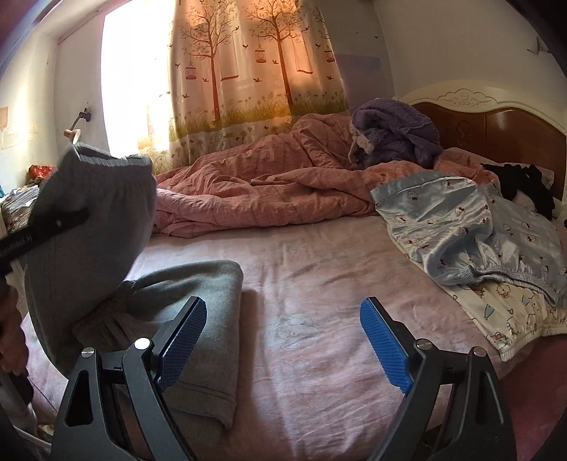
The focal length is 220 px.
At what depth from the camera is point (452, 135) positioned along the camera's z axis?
85.0 cm

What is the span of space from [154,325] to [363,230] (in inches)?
18.28

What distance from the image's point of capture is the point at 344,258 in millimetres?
405

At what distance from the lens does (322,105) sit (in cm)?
125.9

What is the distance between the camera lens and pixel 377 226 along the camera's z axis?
0.494 metres

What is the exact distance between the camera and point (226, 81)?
42.98 inches

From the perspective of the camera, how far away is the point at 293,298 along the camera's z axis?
33.0 centimetres

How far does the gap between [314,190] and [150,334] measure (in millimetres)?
552

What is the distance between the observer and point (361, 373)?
0.192 m

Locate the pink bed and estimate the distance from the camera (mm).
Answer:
(319,269), 390 mm

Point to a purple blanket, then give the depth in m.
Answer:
(393,134), 0.650 m

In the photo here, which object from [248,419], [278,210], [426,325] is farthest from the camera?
[278,210]

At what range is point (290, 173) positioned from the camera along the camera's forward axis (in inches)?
25.48

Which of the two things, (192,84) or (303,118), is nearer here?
(303,118)

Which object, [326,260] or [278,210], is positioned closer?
[326,260]

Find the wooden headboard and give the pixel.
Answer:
(496, 128)

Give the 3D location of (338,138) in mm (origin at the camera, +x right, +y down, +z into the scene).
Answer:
(240, -441, 856)

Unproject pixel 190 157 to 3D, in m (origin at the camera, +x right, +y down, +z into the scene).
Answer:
(-0.619, -0.546, 1.284)

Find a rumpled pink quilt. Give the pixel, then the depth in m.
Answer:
[269, 184], 0.642 m

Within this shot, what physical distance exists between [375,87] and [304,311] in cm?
171.9

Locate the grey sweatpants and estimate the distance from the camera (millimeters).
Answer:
(221,319), 246 millimeters

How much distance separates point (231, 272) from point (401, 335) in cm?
29.3
